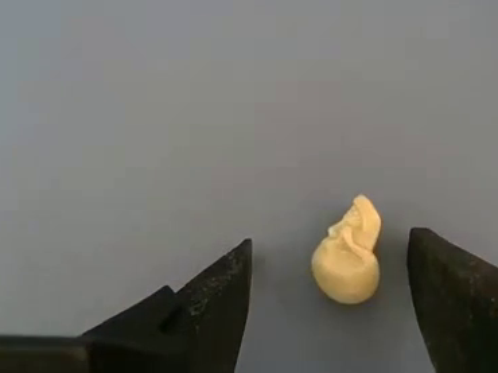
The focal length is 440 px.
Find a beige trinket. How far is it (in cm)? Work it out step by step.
Pixel: (347, 253)
Endpoints: (344, 303), (347, 209)
Apparent size = √((347 - 344)² + (303 - 209)²) = 94 px
Physical size ≈ 2.1 cm
Depth = focal length · physical size / apparent size = 440 · 2.1 / 94 = 9.8 cm
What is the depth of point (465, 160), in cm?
11.4
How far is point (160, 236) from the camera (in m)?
0.109
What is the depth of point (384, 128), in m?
0.116
